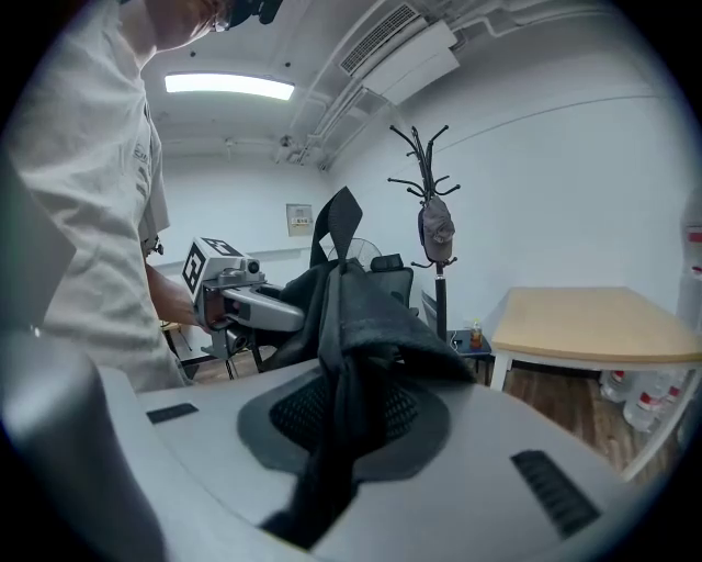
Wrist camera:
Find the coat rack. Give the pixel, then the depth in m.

column 441, row 305, 0.73 meters

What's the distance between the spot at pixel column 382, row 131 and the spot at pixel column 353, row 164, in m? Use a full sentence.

A straight line from the spot at pixel column 382, row 131 to the spot at pixel column 353, row 164 would be 0.69 meters long.

